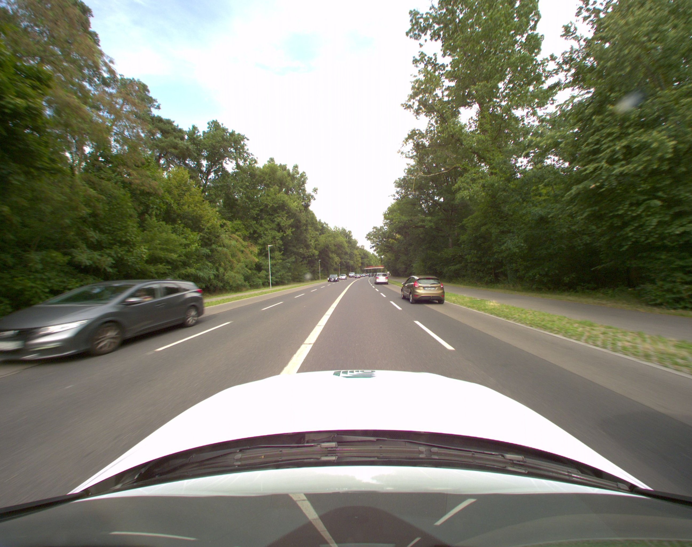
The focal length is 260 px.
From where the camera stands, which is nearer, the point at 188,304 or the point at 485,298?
the point at 188,304

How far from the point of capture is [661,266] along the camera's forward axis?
9.16m

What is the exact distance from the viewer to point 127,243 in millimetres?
14493

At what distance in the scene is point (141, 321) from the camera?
5.97 m

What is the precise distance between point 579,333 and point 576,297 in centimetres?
901

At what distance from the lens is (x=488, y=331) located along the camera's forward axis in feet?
22.4

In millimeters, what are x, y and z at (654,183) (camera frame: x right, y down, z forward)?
(10151, -2915, 8650)

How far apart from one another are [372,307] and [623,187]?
1030cm

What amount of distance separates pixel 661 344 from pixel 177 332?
11.0m

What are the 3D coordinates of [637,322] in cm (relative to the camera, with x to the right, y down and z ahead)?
(817, 141, 739)

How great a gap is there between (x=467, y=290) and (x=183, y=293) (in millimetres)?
18861

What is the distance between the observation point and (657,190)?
8.83 meters

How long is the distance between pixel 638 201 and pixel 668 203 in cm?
82

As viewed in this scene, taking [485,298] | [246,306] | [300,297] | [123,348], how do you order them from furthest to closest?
[300,297], [485,298], [246,306], [123,348]

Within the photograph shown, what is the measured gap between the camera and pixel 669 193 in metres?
8.62

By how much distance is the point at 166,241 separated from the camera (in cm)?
1737

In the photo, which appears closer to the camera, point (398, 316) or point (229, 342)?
point (229, 342)

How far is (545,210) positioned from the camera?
14576 mm

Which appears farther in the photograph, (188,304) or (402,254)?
(402,254)

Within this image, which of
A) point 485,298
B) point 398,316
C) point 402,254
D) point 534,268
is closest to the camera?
point 398,316

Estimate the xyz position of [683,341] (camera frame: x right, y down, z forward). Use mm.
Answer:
(6863, 1422, 5345)

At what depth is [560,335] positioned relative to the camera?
6.35m

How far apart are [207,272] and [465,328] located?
69.1 feet
